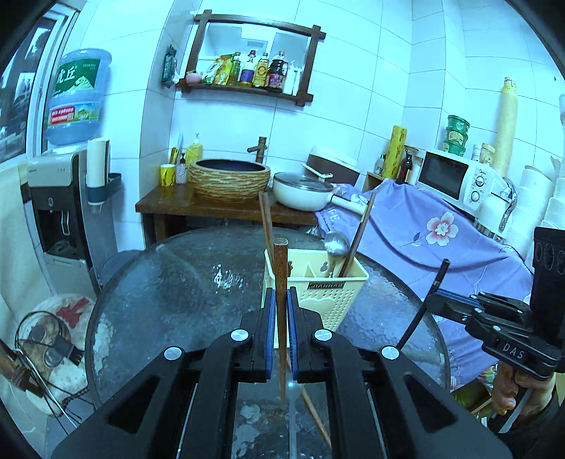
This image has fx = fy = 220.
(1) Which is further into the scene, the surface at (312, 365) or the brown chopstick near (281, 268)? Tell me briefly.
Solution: That's the brown chopstick near (281, 268).
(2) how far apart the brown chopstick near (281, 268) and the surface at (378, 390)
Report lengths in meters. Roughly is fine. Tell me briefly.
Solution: Roughly 0.08 meters.
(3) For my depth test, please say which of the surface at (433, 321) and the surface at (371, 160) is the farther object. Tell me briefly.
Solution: The surface at (371, 160) lies farther out.
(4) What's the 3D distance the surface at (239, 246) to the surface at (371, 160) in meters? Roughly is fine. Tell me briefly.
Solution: Around 1.17 meters.
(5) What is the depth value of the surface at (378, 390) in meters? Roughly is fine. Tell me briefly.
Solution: Close to 0.06 meters.
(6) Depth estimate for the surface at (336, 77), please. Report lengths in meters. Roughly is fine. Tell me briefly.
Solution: I'd say 1.03 meters.
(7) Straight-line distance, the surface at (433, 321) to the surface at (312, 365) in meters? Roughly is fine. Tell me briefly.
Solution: Best guess: 0.55 meters.
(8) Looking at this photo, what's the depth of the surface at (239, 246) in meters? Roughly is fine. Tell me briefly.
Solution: Roughly 0.61 meters.
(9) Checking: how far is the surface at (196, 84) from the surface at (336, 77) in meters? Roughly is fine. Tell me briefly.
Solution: Just about 0.82 meters.
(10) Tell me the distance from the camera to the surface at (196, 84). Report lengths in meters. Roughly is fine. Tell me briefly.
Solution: Roughly 0.87 meters.
